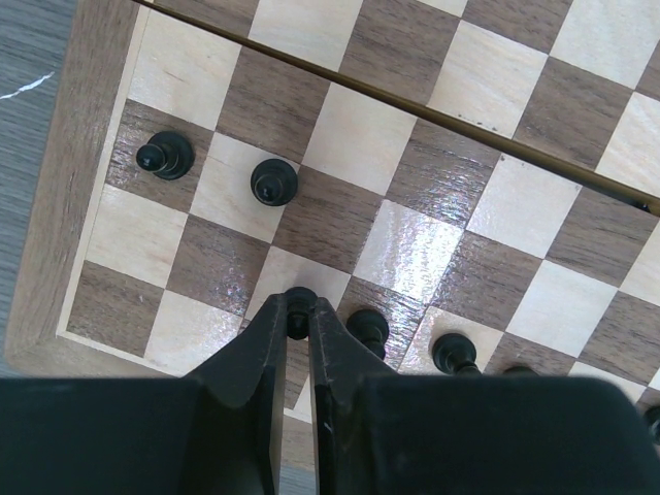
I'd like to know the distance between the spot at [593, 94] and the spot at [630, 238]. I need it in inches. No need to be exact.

2 inches

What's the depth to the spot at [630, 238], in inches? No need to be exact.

6 inches

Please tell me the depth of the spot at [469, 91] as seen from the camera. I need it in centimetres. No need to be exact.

15 centimetres

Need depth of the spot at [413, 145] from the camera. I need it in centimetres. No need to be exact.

15 centimetres

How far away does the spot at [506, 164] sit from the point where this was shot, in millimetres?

153 millimetres

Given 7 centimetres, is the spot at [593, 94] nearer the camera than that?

no

